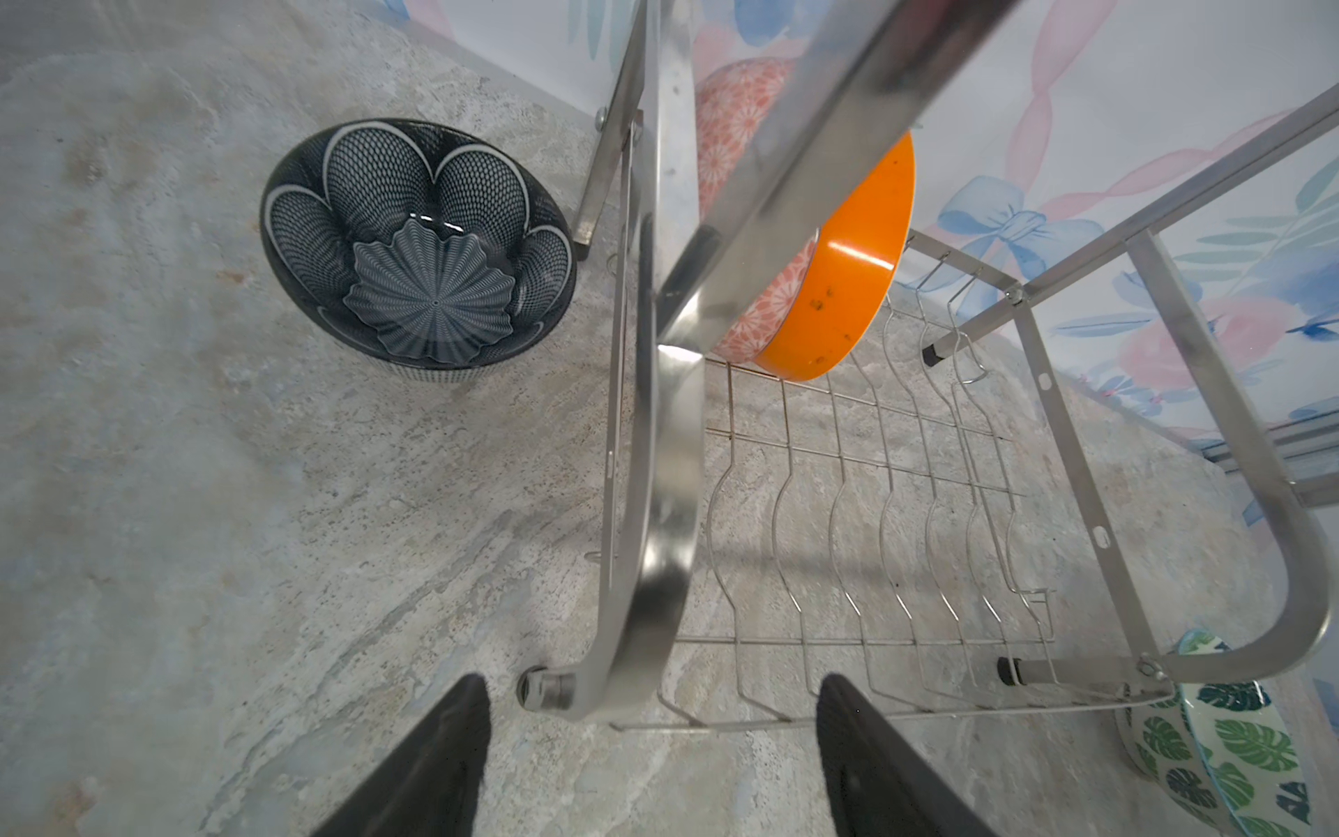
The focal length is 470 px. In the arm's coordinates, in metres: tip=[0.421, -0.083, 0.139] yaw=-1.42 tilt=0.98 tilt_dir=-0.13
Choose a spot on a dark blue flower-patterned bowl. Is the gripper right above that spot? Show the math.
Dark blue flower-patterned bowl: at (417, 246)
Going straight down, the gripper lands at: (655, 700)
Gap right in the image ≈ -0.083 m
Gap up in the image ≈ 0.182 m
Image right, in the arm's axes = (cos(yaw), sin(yaw)) = (cos(-1.42), sin(-1.42)) = (0.150, -0.989)
Image up, in the arm's axes = (-sin(yaw), cos(yaw)) = (0.989, 0.150)
Move = gap right · image right + gap up · image up = -0.083 · (0.150, -0.989) + 0.182 · (0.989, 0.150) = (0.168, 0.109) m
Goal = tip + move = (0.421, -0.083) + (0.168, 0.109) = (0.589, 0.026) m
Length of the move = √(0.168² + 0.109²) = 0.200 m
Lined up (within 0.02 m)? 0.200 ≥ 0.02, so no
